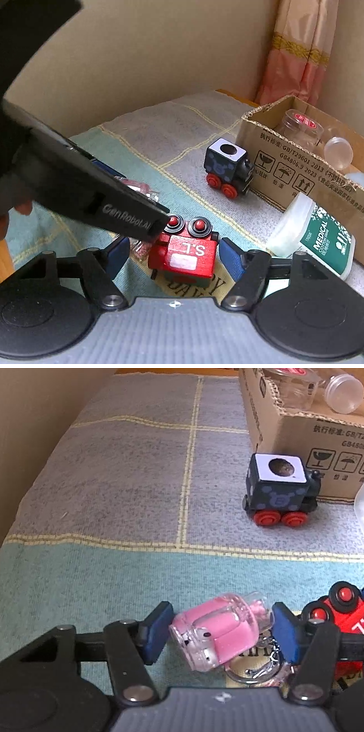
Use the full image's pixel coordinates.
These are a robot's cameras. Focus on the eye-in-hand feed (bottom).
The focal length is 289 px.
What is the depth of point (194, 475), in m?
0.236
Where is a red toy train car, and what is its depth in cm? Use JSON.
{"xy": [362, 621], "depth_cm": 13.7}
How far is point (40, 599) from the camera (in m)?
0.154
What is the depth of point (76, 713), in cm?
4.6
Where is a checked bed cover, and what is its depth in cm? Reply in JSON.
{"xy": [118, 481], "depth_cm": 22.0}
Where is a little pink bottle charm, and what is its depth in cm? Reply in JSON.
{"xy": [217, 634], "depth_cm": 13.3}
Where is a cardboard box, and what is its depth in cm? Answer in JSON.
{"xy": [362, 446], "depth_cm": 18.9}
